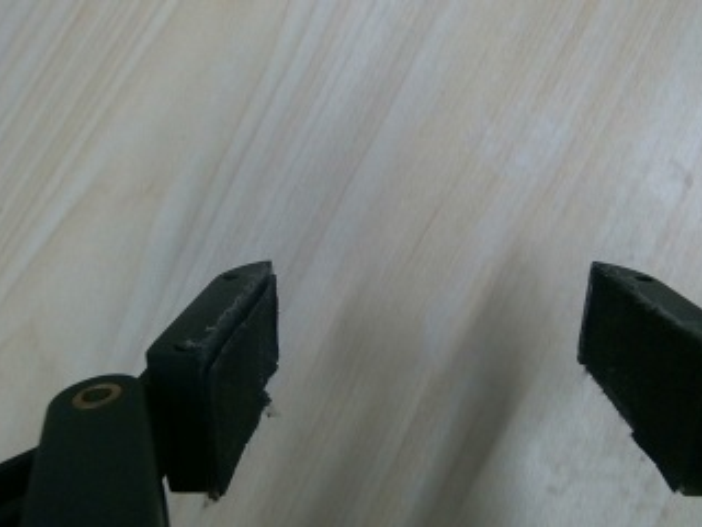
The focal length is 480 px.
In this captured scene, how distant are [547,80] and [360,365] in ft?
0.31

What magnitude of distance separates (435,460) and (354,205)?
0.07 m

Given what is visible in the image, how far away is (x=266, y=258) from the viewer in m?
0.14

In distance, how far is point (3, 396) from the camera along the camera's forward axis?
0.466ft

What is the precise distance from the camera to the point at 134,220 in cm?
14.2

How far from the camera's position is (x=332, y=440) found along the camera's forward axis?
0.419ft

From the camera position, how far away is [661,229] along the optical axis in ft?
0.40

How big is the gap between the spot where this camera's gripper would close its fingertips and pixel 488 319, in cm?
2.4

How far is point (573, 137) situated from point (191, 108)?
0.11 meters

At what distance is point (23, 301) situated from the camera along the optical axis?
14.4cm

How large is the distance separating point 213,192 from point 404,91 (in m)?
0.06

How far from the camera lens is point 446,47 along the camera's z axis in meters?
0.14

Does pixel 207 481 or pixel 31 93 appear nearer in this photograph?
pixel 207 481

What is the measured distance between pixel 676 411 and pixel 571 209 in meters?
0.07

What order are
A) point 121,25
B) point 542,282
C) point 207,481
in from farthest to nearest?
point 121,25 → point 542,282 → point 207,481

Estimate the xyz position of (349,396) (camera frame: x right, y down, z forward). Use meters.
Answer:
(0.000, 0.036, 0.128)

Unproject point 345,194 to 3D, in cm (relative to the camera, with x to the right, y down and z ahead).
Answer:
(-0.1, -1.9, 13.4)

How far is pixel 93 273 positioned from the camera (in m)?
0.14

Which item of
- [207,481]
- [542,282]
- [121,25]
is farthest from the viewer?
[121,25]

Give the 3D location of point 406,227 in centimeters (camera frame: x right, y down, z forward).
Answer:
(1.6, -1.0, 13.1)

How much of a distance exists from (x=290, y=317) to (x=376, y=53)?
0.08 metres

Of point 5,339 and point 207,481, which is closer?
point 207,481

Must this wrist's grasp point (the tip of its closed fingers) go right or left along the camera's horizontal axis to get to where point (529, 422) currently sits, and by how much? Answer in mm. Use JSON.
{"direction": "right", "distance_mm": 28}

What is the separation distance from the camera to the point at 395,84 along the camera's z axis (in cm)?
13.6

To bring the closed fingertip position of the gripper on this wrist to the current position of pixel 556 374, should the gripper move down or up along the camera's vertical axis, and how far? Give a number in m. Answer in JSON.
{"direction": "down", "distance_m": 0.023}

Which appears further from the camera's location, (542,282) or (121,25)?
(121,25)

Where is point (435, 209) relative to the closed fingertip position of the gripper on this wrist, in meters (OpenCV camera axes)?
(0.004, -0.021, 0.019)
